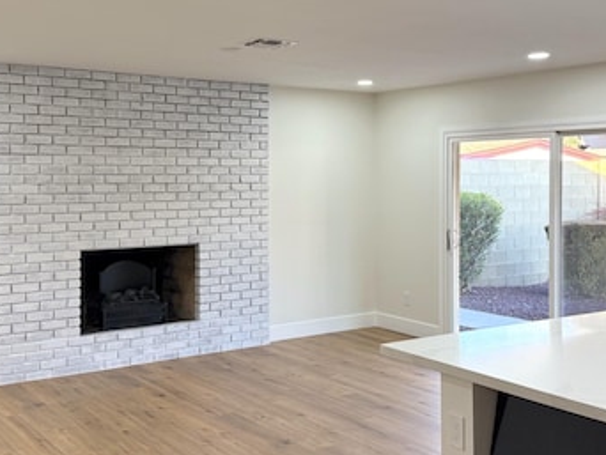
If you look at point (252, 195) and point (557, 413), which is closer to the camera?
point (557, 413)

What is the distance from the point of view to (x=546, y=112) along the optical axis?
589cm

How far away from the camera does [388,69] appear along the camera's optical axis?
5756mm

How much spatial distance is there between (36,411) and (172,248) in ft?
7.11

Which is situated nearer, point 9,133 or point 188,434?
point 188,434

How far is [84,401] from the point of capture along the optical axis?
209 inches

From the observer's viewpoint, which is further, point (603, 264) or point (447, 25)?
point (603, 264)

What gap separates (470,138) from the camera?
6.58 meters

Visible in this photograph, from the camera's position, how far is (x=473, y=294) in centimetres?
691

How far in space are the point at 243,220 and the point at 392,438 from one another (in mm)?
2871

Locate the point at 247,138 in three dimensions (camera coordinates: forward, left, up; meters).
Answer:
(6.80, 0.50, 0.80)

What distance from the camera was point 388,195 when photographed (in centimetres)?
749

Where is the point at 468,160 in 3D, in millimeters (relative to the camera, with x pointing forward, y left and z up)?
(6782, -1495, 610)

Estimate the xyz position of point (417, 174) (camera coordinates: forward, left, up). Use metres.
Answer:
(7.14, -1.09, 0.51)

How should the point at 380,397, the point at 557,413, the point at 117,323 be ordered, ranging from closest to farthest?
the point at 557,413 < the point at 380,397 < the point at 117,323

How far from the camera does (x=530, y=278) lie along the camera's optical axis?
20.9 feet

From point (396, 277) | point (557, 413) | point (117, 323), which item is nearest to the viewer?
point (557, 413)

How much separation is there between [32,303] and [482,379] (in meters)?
4.21

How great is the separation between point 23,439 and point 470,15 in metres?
3.48

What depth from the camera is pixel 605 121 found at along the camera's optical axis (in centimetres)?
546

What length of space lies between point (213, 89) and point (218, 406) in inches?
110

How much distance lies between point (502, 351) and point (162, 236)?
4.08m

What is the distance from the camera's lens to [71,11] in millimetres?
3695
